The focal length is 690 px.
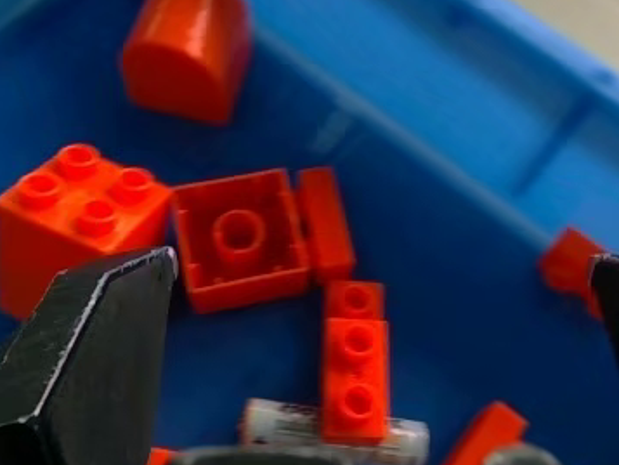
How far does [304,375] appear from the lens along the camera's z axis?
6.52 inches

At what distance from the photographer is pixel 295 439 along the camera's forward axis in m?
0.15

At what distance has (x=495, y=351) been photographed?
0.17 metres

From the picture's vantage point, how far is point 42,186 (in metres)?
0.16

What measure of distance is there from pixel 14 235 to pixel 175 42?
63 mm

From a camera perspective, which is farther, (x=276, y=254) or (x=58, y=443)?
(x=276, y=254)

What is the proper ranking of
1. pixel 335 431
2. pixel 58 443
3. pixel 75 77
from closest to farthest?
pixel 58 443
pixel 335 431
pixel 75 77

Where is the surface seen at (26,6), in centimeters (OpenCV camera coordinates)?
(-8.3, -6.7, 20.6)

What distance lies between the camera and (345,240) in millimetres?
171

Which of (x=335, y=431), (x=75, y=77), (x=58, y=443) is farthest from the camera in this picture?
(x=75, y=77)

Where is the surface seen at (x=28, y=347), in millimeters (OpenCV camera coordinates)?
(-28, 11, 68)

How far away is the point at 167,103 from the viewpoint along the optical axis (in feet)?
0.63

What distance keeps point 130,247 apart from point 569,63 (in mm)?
106

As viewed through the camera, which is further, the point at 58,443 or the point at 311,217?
the point at 311,217

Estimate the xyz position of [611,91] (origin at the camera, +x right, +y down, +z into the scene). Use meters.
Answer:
(0.066, -0.031, 0.147)

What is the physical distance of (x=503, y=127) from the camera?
179 mm

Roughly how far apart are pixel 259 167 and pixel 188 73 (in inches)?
1.22

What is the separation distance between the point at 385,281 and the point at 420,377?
2.6 cm

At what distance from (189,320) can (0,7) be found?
109mm

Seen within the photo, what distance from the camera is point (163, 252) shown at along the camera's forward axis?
104 millimetres

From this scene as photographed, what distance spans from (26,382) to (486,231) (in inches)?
5.72

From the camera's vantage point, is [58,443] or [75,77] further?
[75,77]

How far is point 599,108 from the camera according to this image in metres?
0.15
